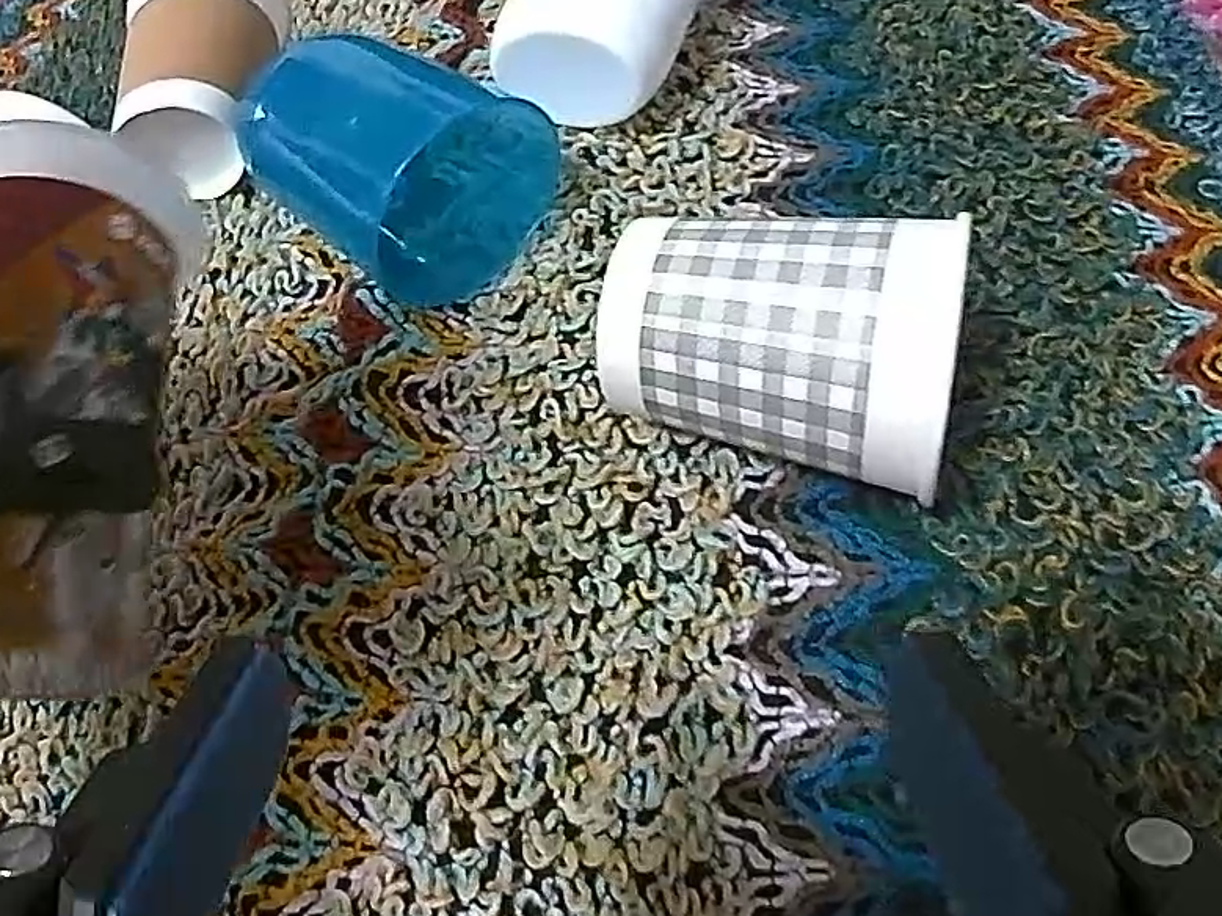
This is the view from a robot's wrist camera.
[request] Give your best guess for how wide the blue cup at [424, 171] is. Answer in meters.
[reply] 0.062 m
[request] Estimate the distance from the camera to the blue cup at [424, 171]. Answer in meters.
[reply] 0.259 m
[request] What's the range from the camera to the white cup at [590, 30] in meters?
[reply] 0.298 m
